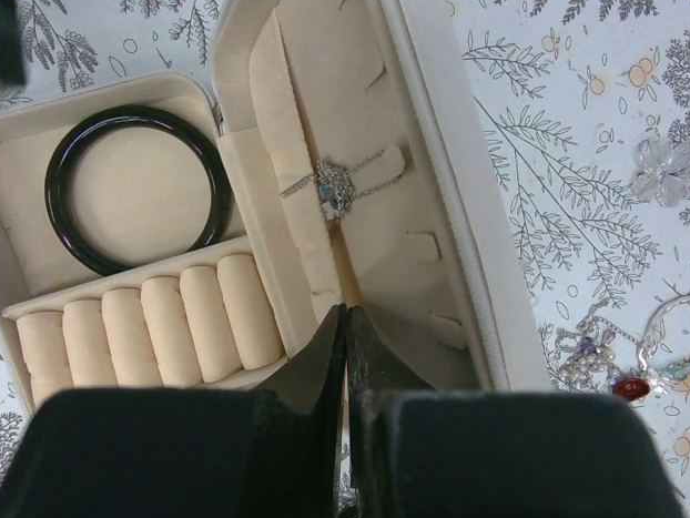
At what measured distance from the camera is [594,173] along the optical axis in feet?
0.73

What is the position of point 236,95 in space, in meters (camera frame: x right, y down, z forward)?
(-0.043, -0.064, 0.172)

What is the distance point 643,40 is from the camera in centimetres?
22.5

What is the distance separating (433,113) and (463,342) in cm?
5.3

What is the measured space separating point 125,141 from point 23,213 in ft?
0.17

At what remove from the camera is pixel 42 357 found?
0.17 metres

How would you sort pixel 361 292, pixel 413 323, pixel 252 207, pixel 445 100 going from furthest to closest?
pixel 252 207
pixel 361 292
pixel 413 323
pixel 445 100

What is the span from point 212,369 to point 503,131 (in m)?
0.18

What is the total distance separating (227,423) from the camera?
33 mm

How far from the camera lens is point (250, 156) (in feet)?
0.57

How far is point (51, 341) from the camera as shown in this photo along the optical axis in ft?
0.55

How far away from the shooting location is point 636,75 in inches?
8.86

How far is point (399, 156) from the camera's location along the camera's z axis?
0.358 feet

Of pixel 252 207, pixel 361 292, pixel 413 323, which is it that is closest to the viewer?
pixel 413 323

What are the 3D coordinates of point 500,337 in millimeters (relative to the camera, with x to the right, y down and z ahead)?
(33, 17, 91)

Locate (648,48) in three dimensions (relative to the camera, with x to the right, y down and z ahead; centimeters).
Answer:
(16.0, -11.1, 22.6)

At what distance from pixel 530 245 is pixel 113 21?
0.22 metres

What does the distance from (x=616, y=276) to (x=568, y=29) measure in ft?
0.43

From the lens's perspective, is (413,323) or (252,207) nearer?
(413,323)

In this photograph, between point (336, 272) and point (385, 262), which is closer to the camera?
point (385, 262)

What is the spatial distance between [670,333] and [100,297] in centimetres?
28.2

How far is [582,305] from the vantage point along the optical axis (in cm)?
22.4
